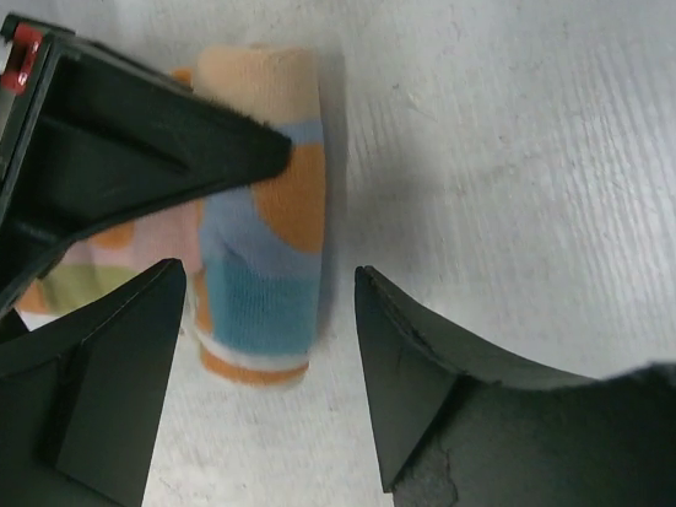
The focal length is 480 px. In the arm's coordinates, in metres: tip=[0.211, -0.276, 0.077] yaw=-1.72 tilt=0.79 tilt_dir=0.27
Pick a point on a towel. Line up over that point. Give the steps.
Towel: at (249, 243)
Spot straight below the gripper: (309, 248)
Gap right in the picture ≈ -0.020 m
Gap up in the picture ≈ 0.003 m
Picture right, in the arm's axes = (cos(yaw), sin(yaw)) = (cos(-1.72), sin(-1.72)) = (-0.149, -0.989)
Picture up, in the arm's axes = (-sin(yaw), cos(yaw)) = (0.989, -0.149)
Move = gap right * picture right + gap up * picture up = -0.020 * (-0.149, -0.989) + 0.003 * (0.989, -0.149) = (0.006, 0.019) m
New position = tip + move = (0.211, -0.276) + (0.006, 0.019) = (0.217, -0.257) m
Distance to move = sqrt(0.006^2 + 0.019^2) = 0.01992 m
Lined up to begin with (within 0.02 m)? 0.01992 < 0.02, so yes
